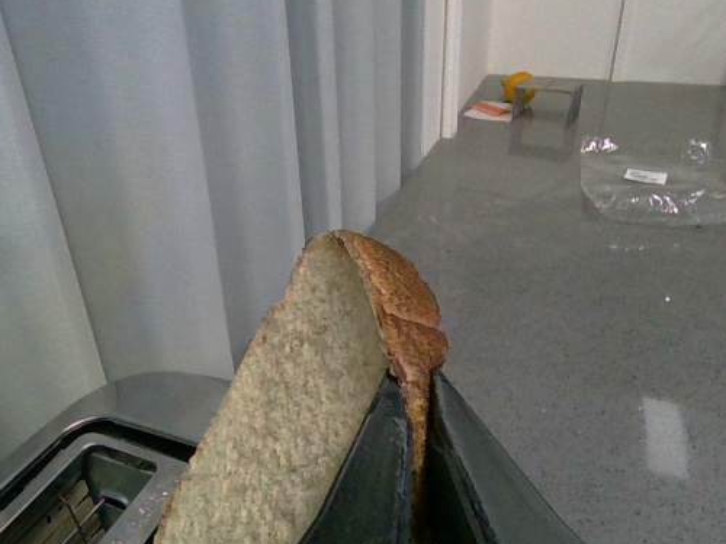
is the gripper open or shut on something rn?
It's closed on the item it's holding.
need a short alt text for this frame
A robot gripper holds a slice of bread near a metal appliance on a speckled grey counter.
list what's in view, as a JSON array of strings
["slice of bread", "gripper fingers", "toaster", "grey countertop", "grey curtain", "clear plastic bag with a white label", "small metal stand", "yellow-orange round object", "orange and white packet"]
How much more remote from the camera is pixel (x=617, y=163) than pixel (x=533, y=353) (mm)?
~368 millimetres.
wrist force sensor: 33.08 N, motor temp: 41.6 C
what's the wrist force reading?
The wrist force sensor reads 33.08 N.
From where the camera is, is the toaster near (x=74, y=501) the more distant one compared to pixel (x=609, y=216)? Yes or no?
No.
